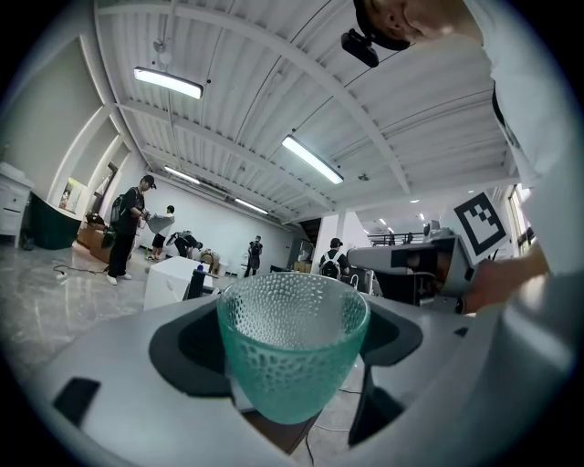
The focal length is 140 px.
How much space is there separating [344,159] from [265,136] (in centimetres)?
136.9

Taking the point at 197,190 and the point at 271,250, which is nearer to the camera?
the point at 197,190

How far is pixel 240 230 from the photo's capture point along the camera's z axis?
4.58 metres

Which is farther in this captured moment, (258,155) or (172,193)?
(172,193)

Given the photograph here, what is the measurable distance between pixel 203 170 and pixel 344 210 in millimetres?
3978

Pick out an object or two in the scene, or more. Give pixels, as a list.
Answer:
- green dimpled glass cup [292,351]

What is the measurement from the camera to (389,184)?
2.32 metres

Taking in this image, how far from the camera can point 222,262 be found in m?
4.20

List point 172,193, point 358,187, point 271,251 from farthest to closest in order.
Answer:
point 271,251, point 172,193, point 358,187

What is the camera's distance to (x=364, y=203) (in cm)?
282.9

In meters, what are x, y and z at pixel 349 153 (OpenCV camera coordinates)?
(0.928, -1.229, 1.954)

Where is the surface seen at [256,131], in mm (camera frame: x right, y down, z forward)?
(-578, -1613, 1943)

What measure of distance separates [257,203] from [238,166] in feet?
5.51

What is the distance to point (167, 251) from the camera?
3.45 metres

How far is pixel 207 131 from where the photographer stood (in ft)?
6.43

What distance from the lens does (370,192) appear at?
2.74m

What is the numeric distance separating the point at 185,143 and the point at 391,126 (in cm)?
391.7

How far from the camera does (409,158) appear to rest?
1608mm
